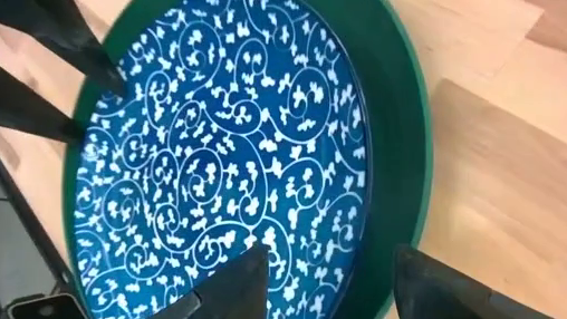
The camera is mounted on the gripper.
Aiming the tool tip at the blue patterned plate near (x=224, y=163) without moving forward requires 5.4 centimeters left and 0.7 centimeters up.
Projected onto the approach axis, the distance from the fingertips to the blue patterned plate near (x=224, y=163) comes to 8.5 centimeters.
